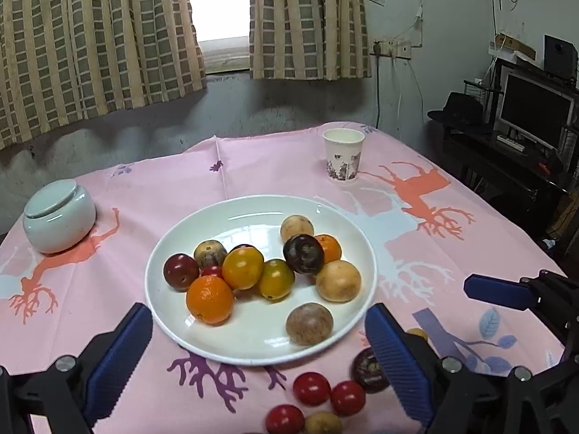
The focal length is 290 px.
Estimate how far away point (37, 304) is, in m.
0.29
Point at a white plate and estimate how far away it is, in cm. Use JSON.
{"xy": [355, 229], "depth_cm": 32.8}
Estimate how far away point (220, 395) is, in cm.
21.2
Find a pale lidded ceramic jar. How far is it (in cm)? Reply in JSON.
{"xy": [59, 215], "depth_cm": 35.7}
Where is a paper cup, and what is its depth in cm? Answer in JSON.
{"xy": [342, 154], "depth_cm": 43.2}
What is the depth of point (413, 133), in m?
1.20
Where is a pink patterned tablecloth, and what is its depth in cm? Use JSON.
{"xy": [174, 419], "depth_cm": 19.4}
